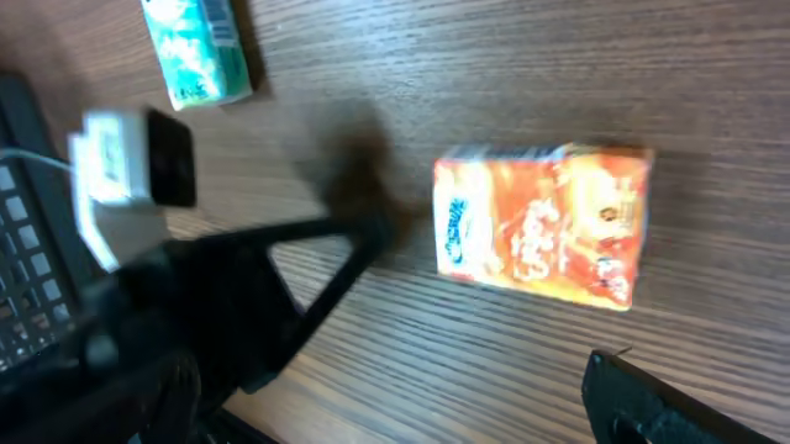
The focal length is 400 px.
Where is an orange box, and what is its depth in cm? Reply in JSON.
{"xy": [542, 241], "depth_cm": 14.0}
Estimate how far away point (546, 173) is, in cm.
13.4
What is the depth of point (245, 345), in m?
0.153
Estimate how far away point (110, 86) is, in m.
0.343
